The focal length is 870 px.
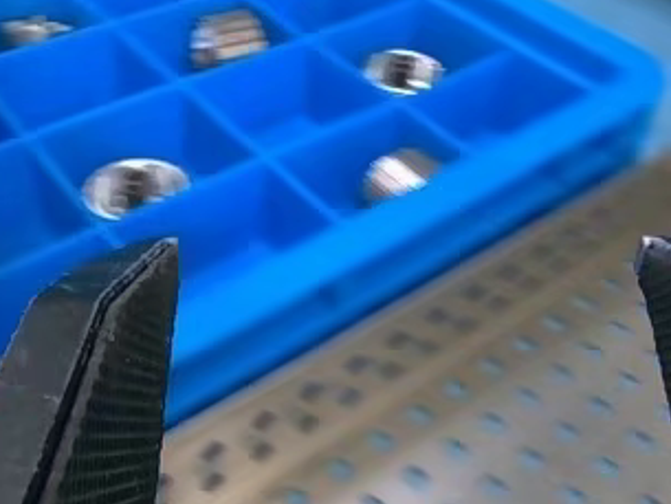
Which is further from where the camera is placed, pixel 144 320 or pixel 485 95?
pixel 485 95

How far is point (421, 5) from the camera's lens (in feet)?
1.161

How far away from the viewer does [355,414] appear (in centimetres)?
24.6

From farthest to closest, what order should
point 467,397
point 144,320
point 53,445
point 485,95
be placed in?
point 485,95 > point 467,397 > point 144,320 > point 53,445

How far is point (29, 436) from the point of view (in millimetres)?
65

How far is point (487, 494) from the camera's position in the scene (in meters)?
0.233

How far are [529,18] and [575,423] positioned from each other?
0.492 feet

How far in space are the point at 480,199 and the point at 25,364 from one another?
18.6cm

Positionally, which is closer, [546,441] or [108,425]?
[108,425]

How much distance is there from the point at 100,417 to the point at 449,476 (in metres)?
0.177

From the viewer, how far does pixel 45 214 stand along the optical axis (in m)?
0.272

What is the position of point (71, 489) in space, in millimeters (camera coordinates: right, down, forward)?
(-20, 18, 66)

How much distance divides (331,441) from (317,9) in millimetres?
211

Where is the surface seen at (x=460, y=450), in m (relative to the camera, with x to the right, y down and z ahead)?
(0.034, 0.054, 0.242)

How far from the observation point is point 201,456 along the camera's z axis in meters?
0.212

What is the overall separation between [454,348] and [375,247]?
5.7 cm

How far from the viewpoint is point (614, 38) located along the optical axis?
12.01 inches

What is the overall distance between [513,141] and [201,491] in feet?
0.437

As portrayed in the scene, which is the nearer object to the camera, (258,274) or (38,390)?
(38,390)

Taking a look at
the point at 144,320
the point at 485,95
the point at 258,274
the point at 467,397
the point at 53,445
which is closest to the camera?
the point at 53,445

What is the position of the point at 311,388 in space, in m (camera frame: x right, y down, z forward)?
(-0.006, 0.035, 0.226)

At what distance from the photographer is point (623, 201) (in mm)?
288

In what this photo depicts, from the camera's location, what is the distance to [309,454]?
23.6 centimetres
